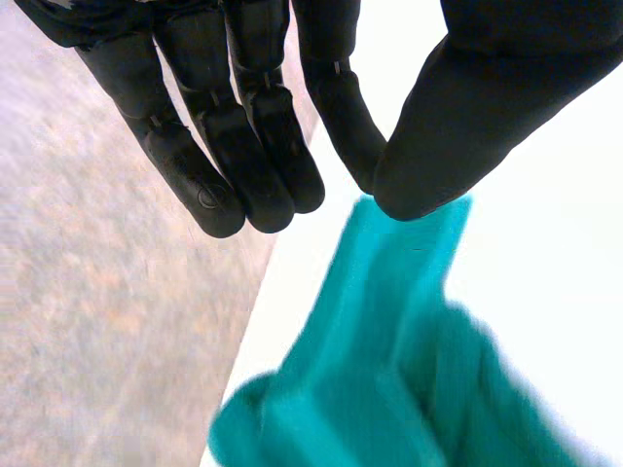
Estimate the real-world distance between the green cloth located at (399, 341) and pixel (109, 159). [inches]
About 15.7 in apart.
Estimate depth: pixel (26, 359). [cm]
Depth: 39.4 cm.
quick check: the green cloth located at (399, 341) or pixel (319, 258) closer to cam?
The green cloth located at (399, 341) is in front.
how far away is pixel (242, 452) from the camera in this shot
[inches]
Looks like 11.9 in.
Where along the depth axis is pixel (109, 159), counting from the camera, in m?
It's 0.462 m away.
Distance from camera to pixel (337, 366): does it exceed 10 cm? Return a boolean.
True
